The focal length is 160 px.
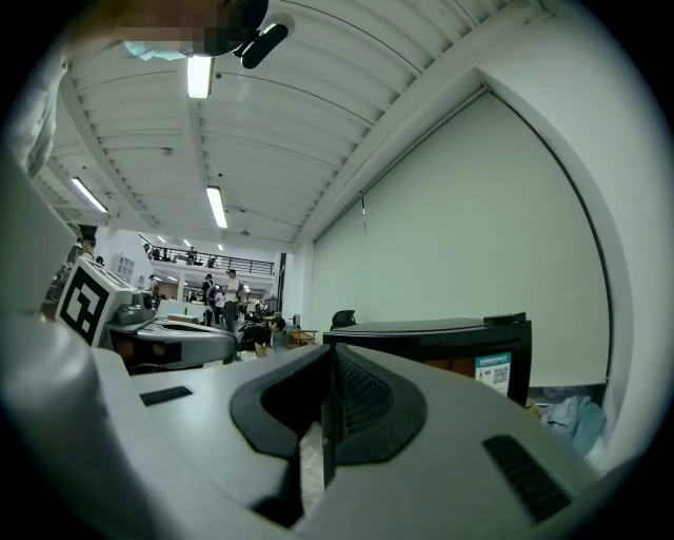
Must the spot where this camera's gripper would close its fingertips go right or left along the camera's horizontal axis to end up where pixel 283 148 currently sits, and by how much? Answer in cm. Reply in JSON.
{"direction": "left", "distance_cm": 64.1}

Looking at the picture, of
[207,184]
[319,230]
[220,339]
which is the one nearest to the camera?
[220,339]

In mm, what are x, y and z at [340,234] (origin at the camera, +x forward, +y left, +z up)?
(2423, -69, 501)

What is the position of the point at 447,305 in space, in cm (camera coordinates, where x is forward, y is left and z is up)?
(91.8, -73.7, -25.5)

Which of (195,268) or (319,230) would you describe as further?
(195,268)

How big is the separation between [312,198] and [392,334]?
2756 millimetres

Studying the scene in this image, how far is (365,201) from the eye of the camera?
6.277 ft

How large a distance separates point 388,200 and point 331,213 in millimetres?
1139

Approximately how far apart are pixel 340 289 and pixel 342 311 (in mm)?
586

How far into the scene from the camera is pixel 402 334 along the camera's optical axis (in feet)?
0.833

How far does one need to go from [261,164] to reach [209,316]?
382.2 cm

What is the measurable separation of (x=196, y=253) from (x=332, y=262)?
14.670 feet

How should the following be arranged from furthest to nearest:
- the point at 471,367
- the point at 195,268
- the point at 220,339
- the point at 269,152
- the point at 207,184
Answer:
1. the point at 195,268
2. the point at 207,184
3. the point at 269,152
4. the point at 471,367
5. the point at 220,339

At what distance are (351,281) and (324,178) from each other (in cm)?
154.9

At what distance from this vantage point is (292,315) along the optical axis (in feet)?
11.775

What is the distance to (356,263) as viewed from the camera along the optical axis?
1.937 meters

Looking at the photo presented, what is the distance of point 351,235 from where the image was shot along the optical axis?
7.018 feet

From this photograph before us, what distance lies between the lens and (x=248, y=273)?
423.0cm

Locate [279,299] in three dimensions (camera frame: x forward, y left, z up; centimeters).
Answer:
(427.9, 159.1, -89.9)

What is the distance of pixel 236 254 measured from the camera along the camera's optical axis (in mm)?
4367

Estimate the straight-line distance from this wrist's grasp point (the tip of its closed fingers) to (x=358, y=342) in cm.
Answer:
20.2

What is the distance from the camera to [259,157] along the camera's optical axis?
1.734 metres

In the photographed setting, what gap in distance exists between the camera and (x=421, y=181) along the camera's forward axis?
117.9 centimetres

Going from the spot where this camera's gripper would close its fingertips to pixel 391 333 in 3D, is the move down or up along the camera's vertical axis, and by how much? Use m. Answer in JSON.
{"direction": "down", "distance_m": 0.067}

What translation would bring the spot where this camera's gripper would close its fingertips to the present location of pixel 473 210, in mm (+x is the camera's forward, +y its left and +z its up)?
(693, -886, 416)

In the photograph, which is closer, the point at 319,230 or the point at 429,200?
the point at 429,200

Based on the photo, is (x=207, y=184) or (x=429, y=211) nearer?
(x=429, y=211)
